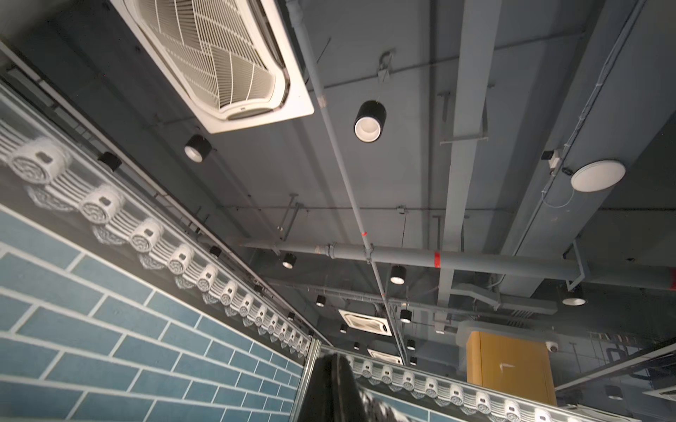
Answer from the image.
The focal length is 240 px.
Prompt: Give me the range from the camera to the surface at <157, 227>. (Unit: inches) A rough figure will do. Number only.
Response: 16

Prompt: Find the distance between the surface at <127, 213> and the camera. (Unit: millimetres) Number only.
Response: 382

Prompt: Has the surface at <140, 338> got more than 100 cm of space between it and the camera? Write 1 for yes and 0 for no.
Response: 0

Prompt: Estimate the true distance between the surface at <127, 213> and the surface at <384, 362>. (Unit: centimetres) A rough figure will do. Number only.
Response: 91

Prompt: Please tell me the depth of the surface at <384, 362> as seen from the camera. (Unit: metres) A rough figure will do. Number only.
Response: 0.91

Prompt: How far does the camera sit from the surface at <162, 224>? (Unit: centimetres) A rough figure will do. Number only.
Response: 42

